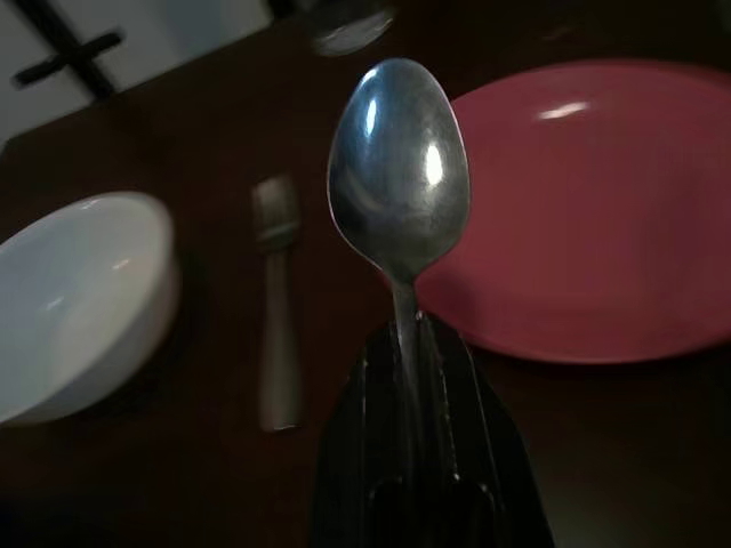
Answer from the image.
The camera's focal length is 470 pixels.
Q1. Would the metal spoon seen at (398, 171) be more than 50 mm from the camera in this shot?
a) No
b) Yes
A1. b

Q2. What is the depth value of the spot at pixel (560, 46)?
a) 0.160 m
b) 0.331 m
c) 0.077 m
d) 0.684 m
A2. b

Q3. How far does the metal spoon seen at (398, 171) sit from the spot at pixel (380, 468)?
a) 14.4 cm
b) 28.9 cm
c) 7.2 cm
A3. c

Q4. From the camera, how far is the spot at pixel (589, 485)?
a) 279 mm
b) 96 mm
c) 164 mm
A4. c

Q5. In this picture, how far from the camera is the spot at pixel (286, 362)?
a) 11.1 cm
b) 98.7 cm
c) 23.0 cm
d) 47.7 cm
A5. c

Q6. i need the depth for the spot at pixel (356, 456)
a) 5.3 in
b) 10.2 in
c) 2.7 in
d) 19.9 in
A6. c

